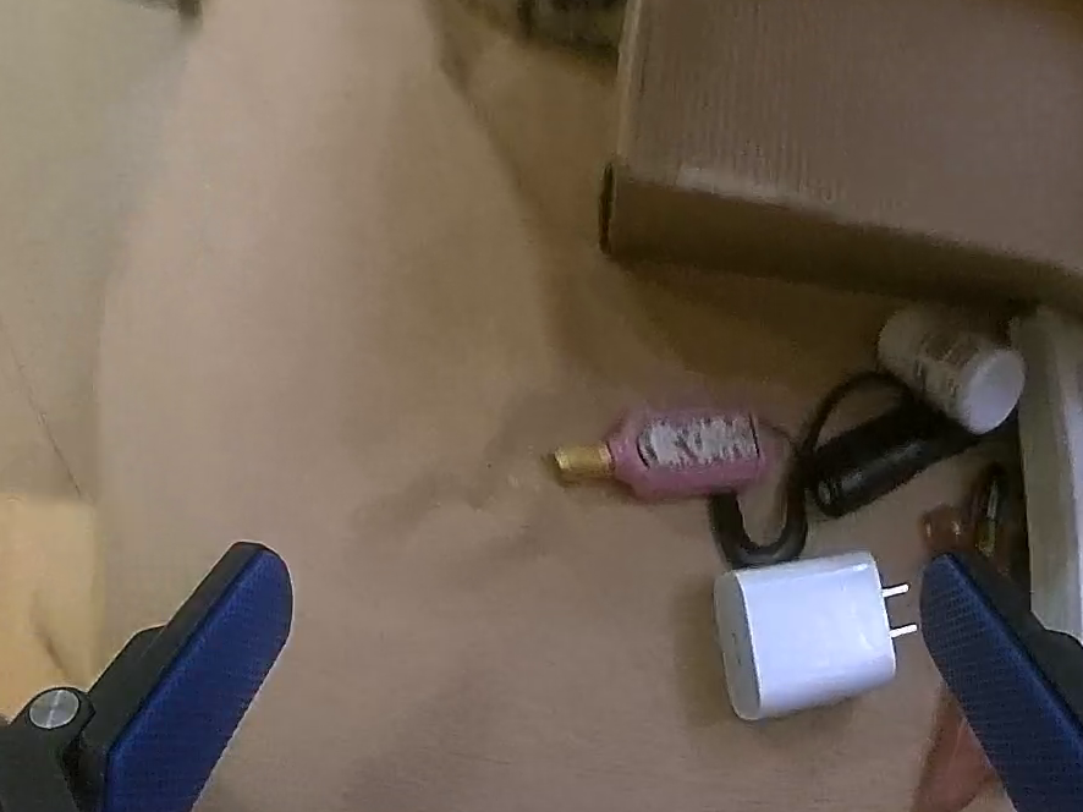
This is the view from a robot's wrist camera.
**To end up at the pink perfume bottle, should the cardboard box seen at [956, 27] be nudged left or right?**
Left.

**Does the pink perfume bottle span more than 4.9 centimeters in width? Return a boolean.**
False

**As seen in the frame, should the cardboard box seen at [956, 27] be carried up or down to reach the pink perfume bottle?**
Down.

